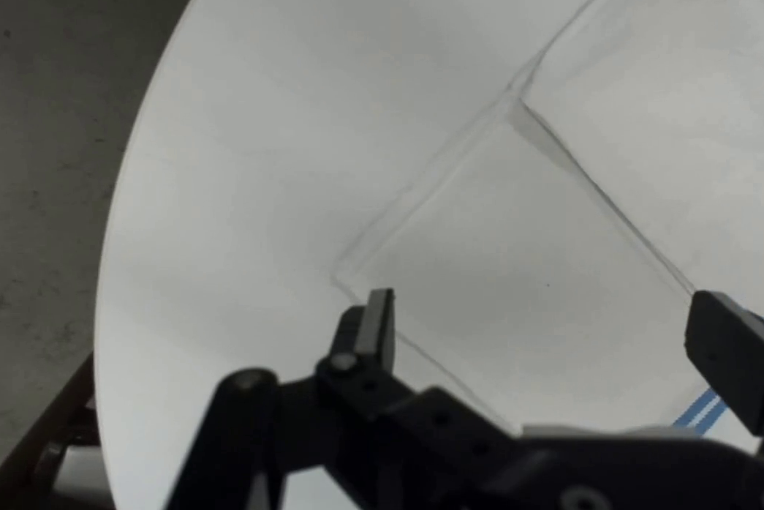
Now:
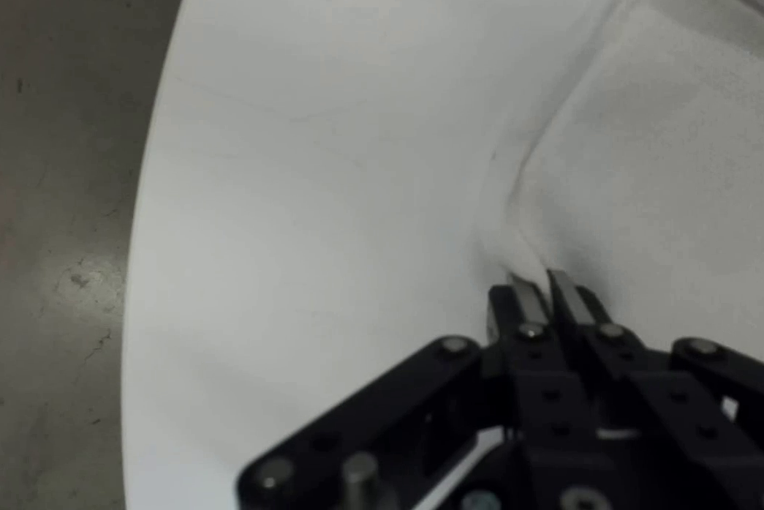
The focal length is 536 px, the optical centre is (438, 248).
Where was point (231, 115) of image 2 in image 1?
[198, 142]
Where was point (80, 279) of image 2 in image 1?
out of view
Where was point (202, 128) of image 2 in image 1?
[174, 147]
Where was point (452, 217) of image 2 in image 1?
[346, 227]
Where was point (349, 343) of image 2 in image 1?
[273, 296]
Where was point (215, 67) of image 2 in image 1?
[187, 107]
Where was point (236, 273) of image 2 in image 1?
[194, 247]
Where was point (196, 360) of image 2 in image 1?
[158, 301]
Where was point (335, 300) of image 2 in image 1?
[265, 269]
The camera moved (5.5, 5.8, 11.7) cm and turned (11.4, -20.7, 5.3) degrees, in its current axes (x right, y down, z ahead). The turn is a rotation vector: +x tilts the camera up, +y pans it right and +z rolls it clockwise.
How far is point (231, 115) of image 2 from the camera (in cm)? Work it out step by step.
Match in image 1: (198, 142)
Lens distortion: small
Without the rotation = (198, 142) rotated by (-11.4, 20.7, -5.3) degrees = (405, 267)
Disparity in x = 405 − 231 = 174 px
Pixels from centre = 405 − 438 = -33 px
Depth = (focal length × move right − pixels from centre × move ahead) / disparity = (536 × 5.5 − (-33) × 11.7) / 174 = (2948 − (-386.1)) / 174 = 3334.1 / 174 = 19.2 cm
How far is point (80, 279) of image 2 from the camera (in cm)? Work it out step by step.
Match in image 1: out of view, so can't triangulate
Depth by eye ≈ 108.7 cm
